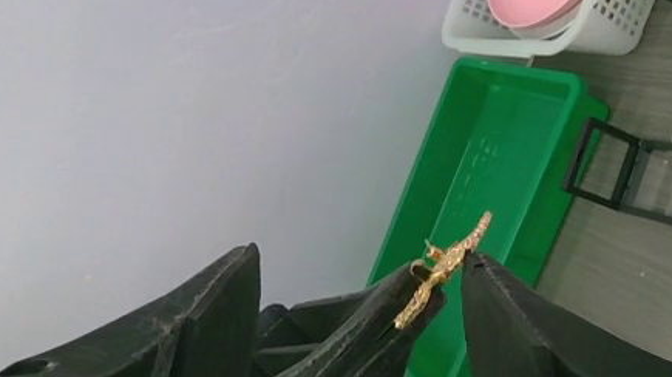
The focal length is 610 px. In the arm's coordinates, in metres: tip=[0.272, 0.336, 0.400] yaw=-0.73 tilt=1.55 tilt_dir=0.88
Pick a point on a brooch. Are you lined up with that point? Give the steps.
Brooch: pixel (444, 261)
Where the gripper would land if lowered straight down: right of the image
Offset right in the image: about -0.004 m
Offset up in the image: about 0.012 m
Image right, in the arm's axes = (cos(yaw), sin(yaw)) = (cos(-0.73), sin(-0.73)) = (0.745, -0.667)
Image up, in the arm's axes = (-sin(yaw), cos(yaw)) = (0.667, 0.745)
Move = offset right * image right + offset up * image up = -0.004 * (0.745, -0.667) + 0.012 * (0.667, 0.745) = (0.005, 0.012) m
New position = tip + move = (0.272, 0.336) + (0.005, 0.012) = (0.277, 0.348) m
Distance to move = sqrt(0.005^2 + 0.012^2) = 0.013 m
Lined up (within 0.02 m)? 0.013 < 0.02, so yes
